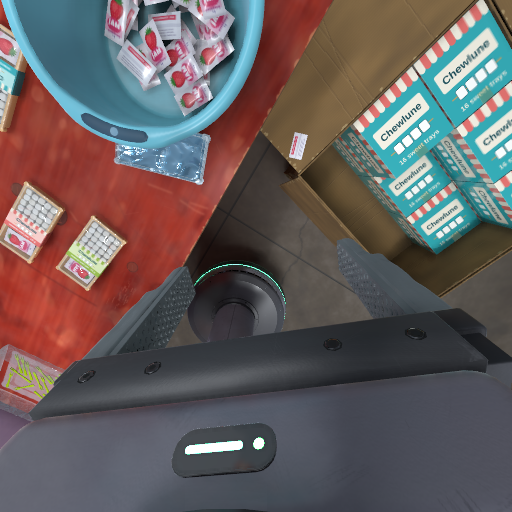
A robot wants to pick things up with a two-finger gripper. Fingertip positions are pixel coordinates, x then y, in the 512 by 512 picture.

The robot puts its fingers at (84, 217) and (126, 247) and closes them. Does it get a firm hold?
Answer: No

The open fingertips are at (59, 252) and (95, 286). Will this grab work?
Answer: No

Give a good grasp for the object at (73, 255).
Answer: [[73, 237], [114, 268]]

